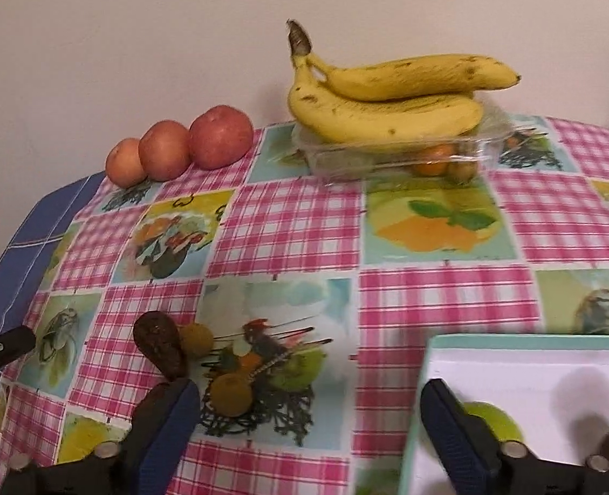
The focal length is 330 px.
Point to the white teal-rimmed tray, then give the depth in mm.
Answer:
(573, 372), 144 mm

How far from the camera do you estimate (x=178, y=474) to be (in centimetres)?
16.4

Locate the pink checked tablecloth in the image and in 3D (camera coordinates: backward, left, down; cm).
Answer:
[287,226], at (-27.6, 1.4, -1.7)

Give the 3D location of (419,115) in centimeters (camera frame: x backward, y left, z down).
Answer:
(-24.2, -9.1, -10.9)

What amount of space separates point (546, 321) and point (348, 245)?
15.3cm

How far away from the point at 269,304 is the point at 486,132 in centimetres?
22.5

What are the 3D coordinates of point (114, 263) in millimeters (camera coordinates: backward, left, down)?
(-312, 202, 12)

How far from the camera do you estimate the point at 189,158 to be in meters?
0.40

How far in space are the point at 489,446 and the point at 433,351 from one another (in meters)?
0.10

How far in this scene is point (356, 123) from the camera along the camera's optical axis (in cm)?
24.7

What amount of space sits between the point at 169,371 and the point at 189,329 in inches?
1.30

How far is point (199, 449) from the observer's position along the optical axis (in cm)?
17.4

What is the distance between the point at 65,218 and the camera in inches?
17.66

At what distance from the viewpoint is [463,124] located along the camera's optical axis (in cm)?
24.1

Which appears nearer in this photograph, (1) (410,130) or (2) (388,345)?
(2) (388,345)

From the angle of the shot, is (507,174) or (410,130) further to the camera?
(507,174)

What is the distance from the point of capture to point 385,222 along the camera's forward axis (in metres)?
0.25

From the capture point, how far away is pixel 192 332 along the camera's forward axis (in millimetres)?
210

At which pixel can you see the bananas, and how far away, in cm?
(390, 91), 26.4 cm

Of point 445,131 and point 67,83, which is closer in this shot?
point 445,131
